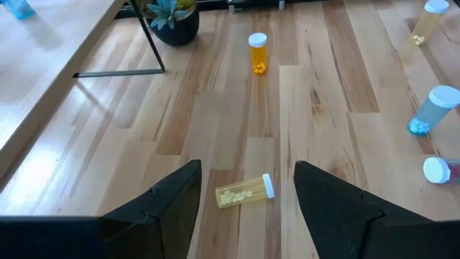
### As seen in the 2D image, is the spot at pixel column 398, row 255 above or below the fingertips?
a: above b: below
b

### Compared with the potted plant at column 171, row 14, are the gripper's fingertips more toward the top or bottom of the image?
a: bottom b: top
a

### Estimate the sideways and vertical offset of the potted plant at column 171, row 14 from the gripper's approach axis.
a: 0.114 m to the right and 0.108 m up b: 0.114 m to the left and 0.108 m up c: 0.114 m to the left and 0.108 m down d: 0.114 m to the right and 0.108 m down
b

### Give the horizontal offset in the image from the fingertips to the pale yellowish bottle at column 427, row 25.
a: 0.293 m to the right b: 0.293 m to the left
a

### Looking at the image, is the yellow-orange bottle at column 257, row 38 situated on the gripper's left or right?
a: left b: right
b

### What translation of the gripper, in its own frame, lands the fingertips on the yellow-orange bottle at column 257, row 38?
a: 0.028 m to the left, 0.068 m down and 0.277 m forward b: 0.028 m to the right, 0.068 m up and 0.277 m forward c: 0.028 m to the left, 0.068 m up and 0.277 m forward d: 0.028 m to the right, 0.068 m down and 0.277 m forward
b

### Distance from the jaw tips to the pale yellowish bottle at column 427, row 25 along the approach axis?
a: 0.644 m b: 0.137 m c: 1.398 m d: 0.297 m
d

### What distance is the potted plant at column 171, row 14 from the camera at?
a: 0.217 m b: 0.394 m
b

